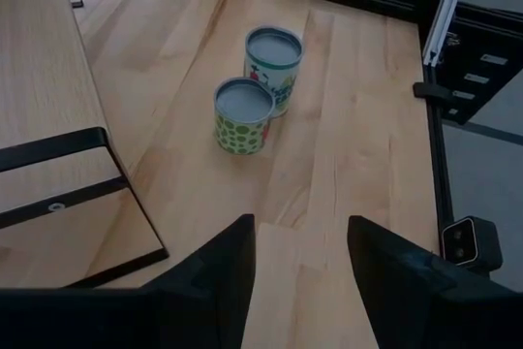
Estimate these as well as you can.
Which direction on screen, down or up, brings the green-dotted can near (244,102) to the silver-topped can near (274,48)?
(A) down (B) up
B
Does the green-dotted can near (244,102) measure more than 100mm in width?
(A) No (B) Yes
A
